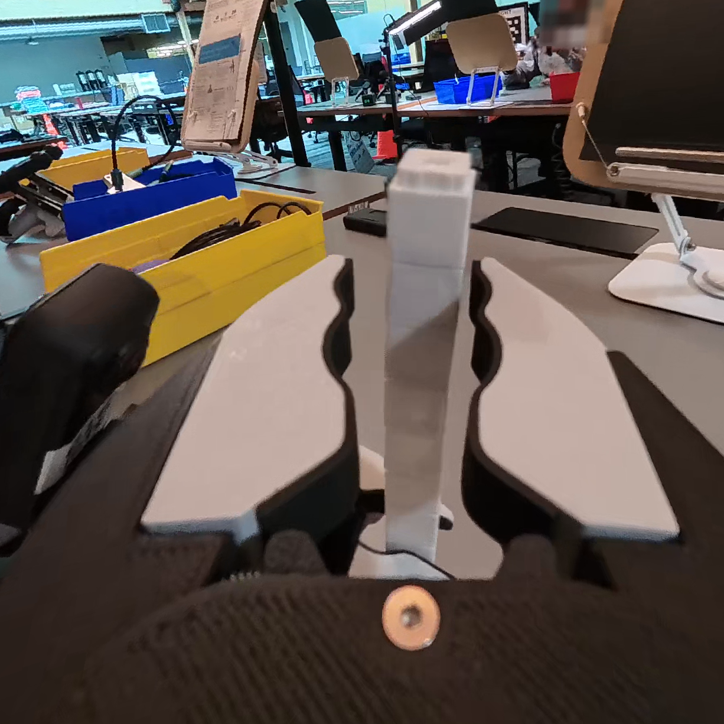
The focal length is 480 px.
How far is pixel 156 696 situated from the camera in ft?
0.171

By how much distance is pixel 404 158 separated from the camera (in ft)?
0.373

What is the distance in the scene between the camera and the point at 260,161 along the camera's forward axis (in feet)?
4.500

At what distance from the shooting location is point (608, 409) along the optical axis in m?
0.080

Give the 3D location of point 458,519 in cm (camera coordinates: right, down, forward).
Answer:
(6.3, 9.7, 31.4)

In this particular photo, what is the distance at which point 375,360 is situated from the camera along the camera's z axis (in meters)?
0.473

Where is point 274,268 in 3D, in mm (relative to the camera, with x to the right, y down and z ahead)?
(-106, -120, 591)

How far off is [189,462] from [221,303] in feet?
1.687

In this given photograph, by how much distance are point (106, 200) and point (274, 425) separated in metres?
0.889

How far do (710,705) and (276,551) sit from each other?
4.8 centimetres

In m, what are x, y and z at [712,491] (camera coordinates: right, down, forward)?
(0.051, 0.018, 0.067)

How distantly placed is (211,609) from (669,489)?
6.1 cm

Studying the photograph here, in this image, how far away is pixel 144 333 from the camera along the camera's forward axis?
172mm

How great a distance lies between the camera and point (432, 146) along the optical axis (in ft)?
7.415

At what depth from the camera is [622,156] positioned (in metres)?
0.401

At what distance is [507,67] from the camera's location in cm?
182.0

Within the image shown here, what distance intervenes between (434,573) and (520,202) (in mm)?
736

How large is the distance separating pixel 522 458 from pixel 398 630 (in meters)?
0.030
